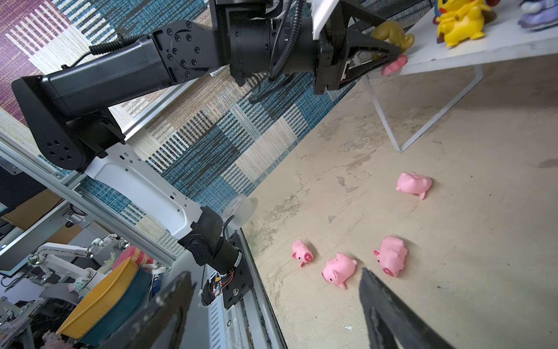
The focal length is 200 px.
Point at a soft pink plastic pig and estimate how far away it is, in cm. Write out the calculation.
Position in the image: (338, 272)
Opposite edges: (326, 264), (350, 275)
Apparent size = √((350 - 326)² + (275 - 264)²) = 26 px
Physical size ≈ 3.5 cm
Distance = focal length · physical size / apparent size = 200 · 3.5 / 26 = 26.9 cm
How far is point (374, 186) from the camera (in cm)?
36.6
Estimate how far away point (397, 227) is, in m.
0.29
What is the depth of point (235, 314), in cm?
36.9
